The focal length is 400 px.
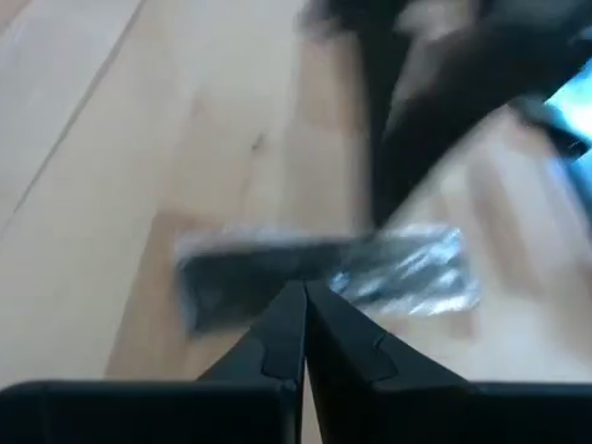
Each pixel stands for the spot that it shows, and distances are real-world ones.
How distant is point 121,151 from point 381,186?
102 millimetres

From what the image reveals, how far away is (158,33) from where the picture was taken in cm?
20.7

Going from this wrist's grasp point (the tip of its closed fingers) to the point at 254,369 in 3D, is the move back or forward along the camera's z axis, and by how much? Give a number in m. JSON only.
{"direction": "back", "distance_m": 0.049}

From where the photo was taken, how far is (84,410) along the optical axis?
0.107 ft

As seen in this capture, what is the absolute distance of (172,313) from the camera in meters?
0.126

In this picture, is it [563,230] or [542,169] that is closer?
[563,230]

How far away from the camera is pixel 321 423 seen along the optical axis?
8.7 centimetres

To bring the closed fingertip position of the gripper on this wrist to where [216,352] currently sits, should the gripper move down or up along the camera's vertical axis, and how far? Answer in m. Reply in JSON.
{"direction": "down", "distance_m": 0.021}

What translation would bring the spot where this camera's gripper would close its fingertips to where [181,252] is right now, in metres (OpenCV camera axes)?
(-0.044, -0.009, 0.030)

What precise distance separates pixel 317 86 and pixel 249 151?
0.241 ft

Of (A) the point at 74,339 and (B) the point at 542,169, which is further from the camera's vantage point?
(B) the point at 542,169

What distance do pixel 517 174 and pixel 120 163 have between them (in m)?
0.223

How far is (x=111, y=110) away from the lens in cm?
16.6

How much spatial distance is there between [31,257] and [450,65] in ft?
0.459

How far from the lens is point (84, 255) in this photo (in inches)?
4.99

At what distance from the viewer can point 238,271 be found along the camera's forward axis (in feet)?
0.471

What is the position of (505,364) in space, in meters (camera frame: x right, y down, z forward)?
(0.082, 0.056, 0.162)

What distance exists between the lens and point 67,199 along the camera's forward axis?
13.6 centimetres

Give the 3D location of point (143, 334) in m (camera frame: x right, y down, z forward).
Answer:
(-0.047, 0.035, 0.120)

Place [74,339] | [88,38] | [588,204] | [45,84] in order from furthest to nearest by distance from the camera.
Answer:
1. [588,204]
2. [88,38]
3. [45,84]
4. [74,339]

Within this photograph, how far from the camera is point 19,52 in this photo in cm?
16.7

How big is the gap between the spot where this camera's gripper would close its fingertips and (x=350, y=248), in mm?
62

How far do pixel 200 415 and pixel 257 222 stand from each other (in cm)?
12.7

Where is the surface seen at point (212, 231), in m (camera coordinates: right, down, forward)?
(-0.032, 0.004, 0.150)

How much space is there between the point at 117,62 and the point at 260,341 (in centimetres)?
16.9

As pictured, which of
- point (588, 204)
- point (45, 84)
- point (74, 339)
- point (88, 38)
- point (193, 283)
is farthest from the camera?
point (588, 204)
